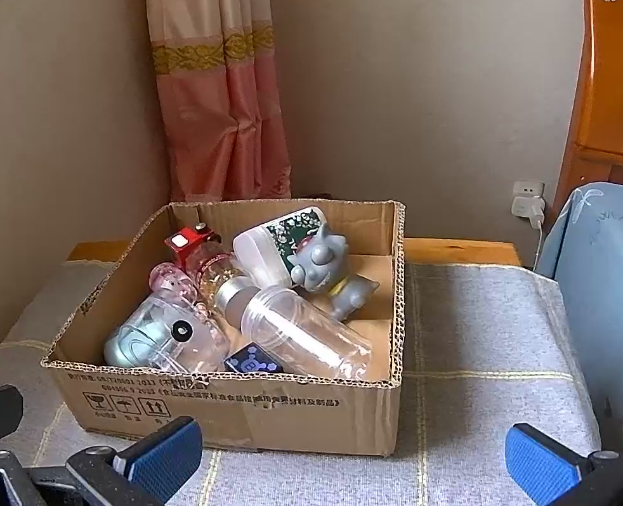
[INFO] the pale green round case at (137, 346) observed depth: 0.34 metres
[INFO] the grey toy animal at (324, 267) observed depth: 0.39 metres
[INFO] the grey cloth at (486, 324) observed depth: 0.41 metres
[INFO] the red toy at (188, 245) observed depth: 0.44 metres
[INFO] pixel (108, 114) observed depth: 0.75 metres
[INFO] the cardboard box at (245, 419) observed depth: 0.29 metres
